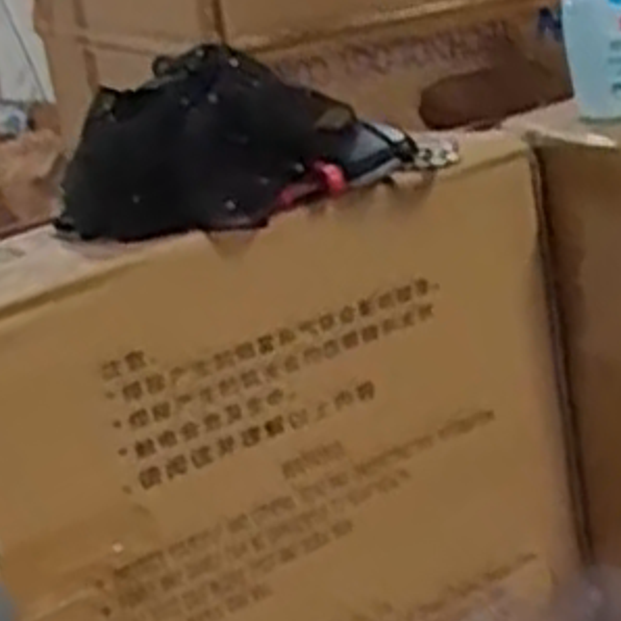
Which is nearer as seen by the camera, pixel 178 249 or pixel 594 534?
pixel 178 249

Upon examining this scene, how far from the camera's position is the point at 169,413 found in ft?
1.688

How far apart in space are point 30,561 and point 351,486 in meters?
0.148

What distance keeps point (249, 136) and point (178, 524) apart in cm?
15.4

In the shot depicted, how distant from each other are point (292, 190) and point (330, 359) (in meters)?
0.075

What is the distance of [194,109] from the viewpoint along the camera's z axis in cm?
52.5

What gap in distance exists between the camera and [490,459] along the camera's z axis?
2.031 feet

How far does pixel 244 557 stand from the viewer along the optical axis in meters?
0.550

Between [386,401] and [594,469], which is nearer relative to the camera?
[386,401]

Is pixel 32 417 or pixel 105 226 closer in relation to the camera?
pixel 32 417

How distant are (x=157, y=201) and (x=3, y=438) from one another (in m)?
0.113

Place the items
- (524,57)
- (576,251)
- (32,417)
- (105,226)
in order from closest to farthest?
(32,417)
(105,226)
(576,251)
(524,57)

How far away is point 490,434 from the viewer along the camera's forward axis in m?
0.617

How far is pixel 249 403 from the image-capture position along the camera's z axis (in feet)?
1.755

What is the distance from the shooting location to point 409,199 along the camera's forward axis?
56.0 cm

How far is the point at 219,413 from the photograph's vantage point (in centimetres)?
52.8

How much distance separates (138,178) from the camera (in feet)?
1.742

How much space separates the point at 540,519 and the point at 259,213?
0.221 metres

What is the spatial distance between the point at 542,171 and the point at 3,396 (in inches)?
10.71

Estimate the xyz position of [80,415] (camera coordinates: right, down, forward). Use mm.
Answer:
(-84, 38, 492)

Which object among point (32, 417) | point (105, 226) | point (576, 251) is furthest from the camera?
point (576, 251)

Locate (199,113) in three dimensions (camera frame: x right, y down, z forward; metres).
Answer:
(-0.043, -0.076, 0.524)

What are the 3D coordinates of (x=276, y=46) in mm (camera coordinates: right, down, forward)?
(-20, -151, 773)
